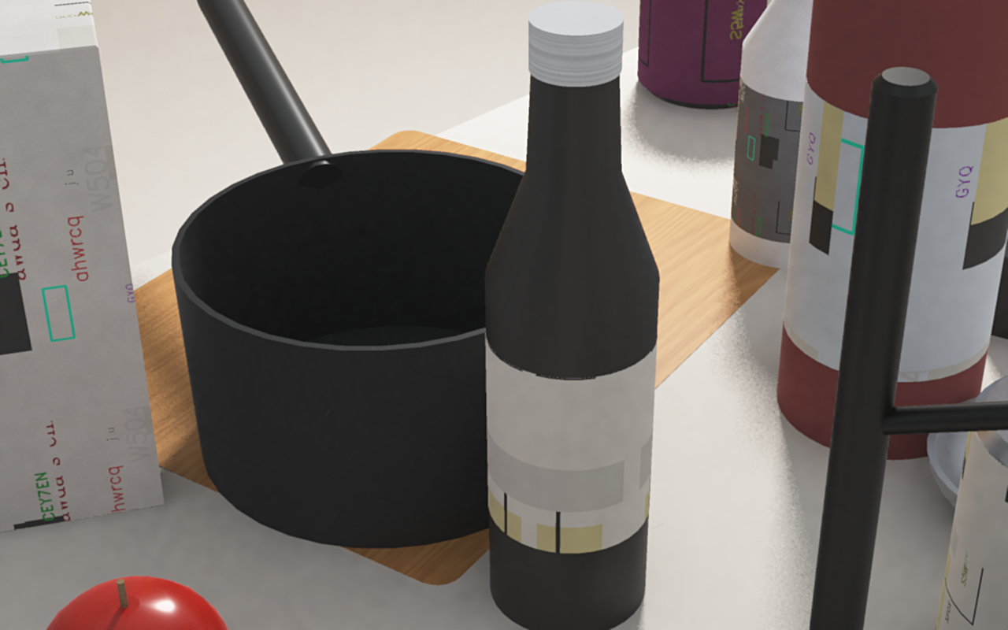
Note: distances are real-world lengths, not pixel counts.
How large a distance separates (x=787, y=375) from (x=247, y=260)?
24.4cm

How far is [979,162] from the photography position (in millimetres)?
639

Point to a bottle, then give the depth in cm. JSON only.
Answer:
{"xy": [571, 346], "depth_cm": 55.0}

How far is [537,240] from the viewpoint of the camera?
0.54 meters

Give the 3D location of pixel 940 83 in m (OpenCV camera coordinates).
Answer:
(0.162, -0.086, 0.618)

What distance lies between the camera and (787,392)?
0.73 metres

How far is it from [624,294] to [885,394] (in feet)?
0.48

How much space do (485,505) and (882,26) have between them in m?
0.24

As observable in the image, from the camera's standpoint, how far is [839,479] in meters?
0.43

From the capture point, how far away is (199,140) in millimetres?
2421

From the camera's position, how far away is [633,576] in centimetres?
61.6

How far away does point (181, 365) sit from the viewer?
77.5cm

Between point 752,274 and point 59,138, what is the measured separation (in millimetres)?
382

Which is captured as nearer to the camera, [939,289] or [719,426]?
[939,289]

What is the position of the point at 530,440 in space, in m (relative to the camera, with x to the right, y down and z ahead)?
(0.009, 0.043, 0.574)

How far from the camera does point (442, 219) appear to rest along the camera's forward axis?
30.10 inches

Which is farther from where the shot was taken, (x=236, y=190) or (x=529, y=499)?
(x=236, y=190)

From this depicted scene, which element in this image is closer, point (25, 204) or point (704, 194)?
point (25, 204)
